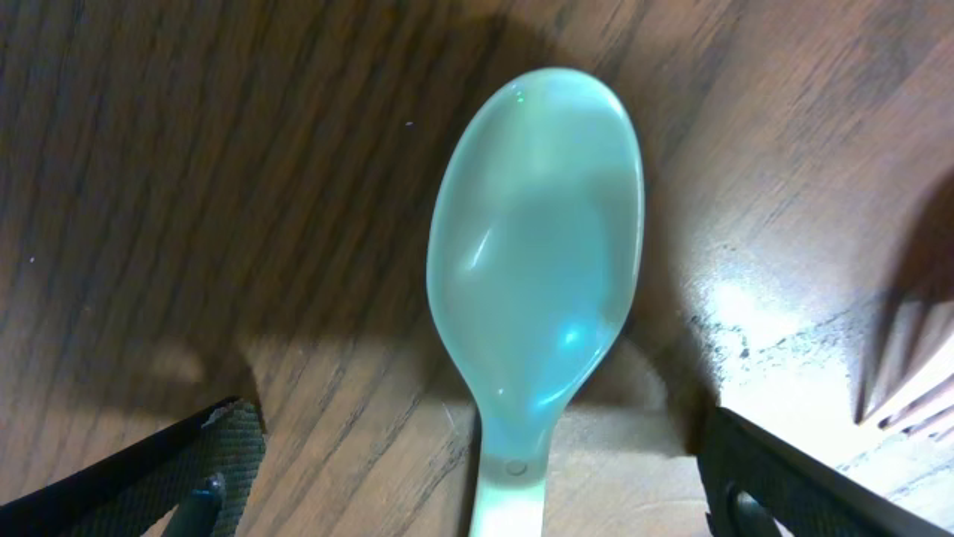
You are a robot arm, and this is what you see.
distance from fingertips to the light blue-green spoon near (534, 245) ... 0.043 m
